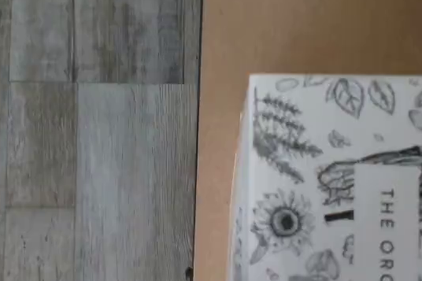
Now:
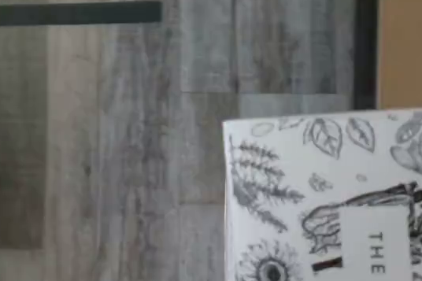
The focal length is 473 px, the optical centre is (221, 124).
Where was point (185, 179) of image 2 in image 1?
[13, 179]
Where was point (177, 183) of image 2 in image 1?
[4, 183]
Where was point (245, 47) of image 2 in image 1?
[84, 31]
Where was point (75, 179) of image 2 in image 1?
out of view
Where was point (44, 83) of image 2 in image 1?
out of view
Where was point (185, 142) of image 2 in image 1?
[14, 137]
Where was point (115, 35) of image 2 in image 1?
out of view
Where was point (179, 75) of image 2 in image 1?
[9, 61]
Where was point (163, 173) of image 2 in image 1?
out of view
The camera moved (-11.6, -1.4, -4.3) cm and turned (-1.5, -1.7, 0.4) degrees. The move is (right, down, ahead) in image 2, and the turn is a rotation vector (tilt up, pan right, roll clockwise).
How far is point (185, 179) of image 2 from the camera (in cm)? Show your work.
Match in image 1: (13, 179)
Lens distortion: small
Corrected for the turn = (13, 179) rotated by (1.5, 1.7, -0.4) degrees = (30, 167)
Parallax in x = 30 − 185 = -155 px
Pixels from centre = 30 − 221 = -191 px
Depth = (focal length × move right − pixels from centre × move ahead) ÷ parallax = (473 × (-11.6) − (-191) × (-4.3)) ÷ (-155) = (-5486.8 − 821.3) ÷ (-155) = -6308.1 ÷ (-155) = 40.7 cm
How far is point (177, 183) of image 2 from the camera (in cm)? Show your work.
Match in image 1: (4, 183)
Lens distortion: small
Corrected for the turn = (4, 183) rotated by (1.5, 1.7, -0.4) degrees = (22, 171)
Parallax in x = 22 − 177 = -155 px
Pixels from centre = 22 − 221 = -199 px
Depth = (focal length × move right − pixels from centre × move ahead) ÷ parallax = (473 × (-11.6) − (-199) × (-4.3)) ÷ (-155) = (-5486.8 − 855.7) ÷ (-155) = -6342.5 ÷ (-155) = 40.9 cm
